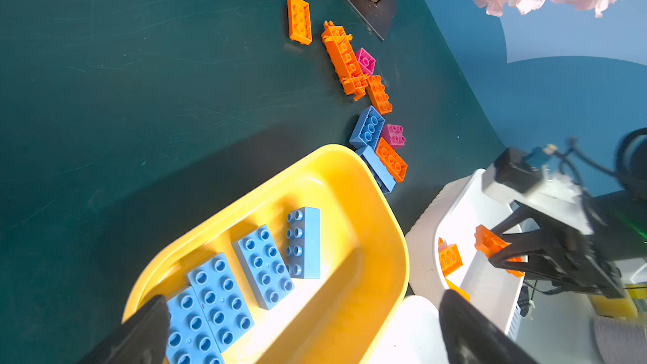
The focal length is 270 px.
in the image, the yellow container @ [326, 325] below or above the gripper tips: below
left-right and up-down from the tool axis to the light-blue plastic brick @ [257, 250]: left 4.0 cm, down 10.0 cm
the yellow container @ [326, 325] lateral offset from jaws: right 2.6 cm
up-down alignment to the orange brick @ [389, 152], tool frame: down 10.1 cm
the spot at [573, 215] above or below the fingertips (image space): above
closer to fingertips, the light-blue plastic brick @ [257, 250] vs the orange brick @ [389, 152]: the light-blue plastic brick
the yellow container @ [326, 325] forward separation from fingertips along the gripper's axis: 11.2 cm
